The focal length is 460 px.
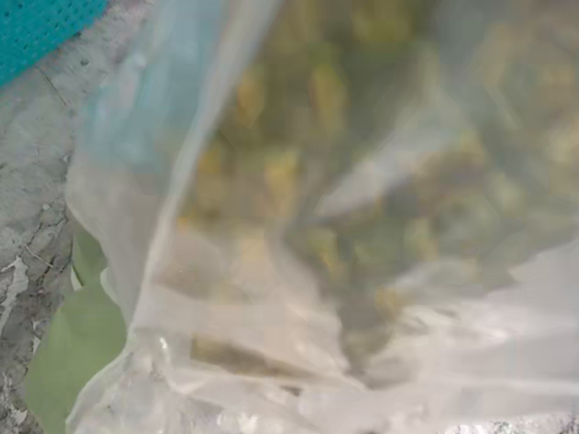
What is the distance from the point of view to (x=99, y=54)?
341 millimetres

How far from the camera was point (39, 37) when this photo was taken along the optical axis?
0.285 meters

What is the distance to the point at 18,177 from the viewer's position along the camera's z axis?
267 millimetres

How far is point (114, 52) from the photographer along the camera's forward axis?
1.142 ft

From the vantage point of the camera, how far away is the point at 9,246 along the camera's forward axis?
0.806 feet

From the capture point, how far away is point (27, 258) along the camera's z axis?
24.8 cm
